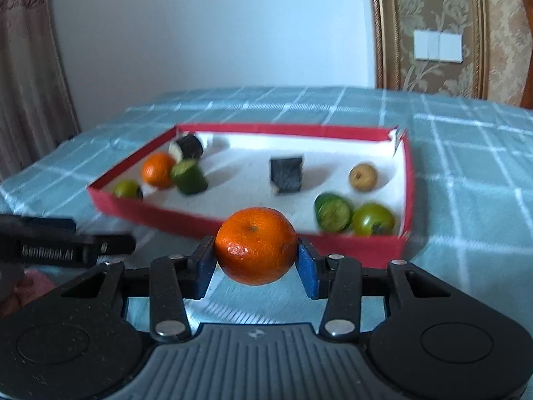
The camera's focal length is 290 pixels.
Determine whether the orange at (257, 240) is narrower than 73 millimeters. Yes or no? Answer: yes
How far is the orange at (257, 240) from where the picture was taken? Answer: ~120 millimeters
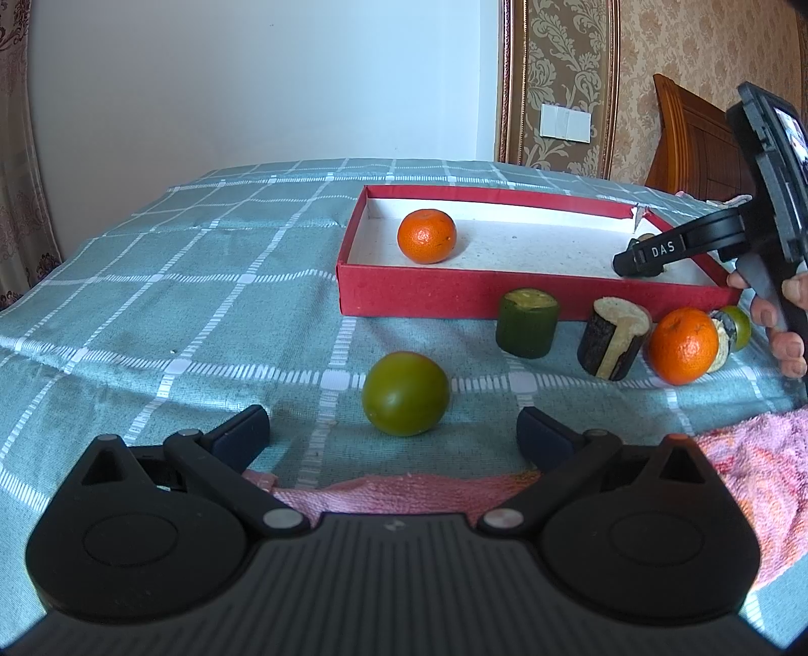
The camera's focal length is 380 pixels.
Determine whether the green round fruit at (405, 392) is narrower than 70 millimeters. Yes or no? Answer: yes
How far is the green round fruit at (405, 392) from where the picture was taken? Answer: ~136 millimeters
